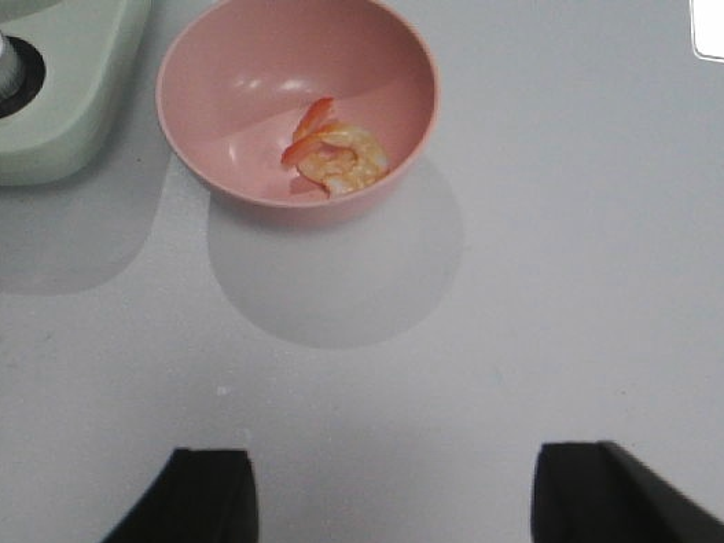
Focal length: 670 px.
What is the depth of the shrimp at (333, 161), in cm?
35.5
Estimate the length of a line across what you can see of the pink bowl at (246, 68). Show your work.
Physical span: about 12.8 cm
Edges: (158, 112), (436, 112)
Apparent span = 436 - 158 = 278 px
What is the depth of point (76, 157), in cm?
32.6
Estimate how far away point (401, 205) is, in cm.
36.9
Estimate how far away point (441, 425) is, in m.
0.323
